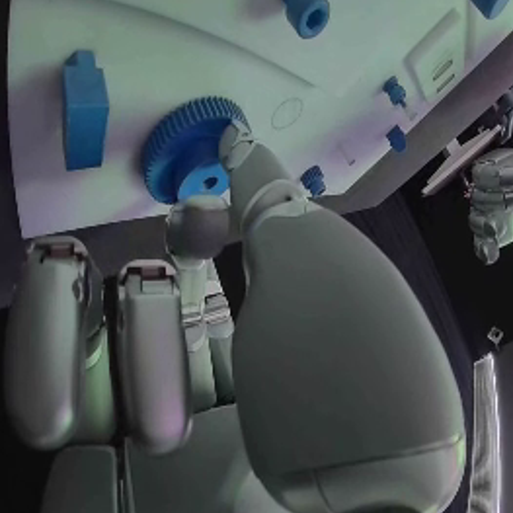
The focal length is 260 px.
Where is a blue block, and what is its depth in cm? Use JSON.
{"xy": [86, 106], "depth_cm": 5.8}
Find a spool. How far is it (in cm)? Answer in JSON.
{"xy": [307, 4], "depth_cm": 6.7}
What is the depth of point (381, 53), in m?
0.143
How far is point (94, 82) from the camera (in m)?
0.062
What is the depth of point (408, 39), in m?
0.142
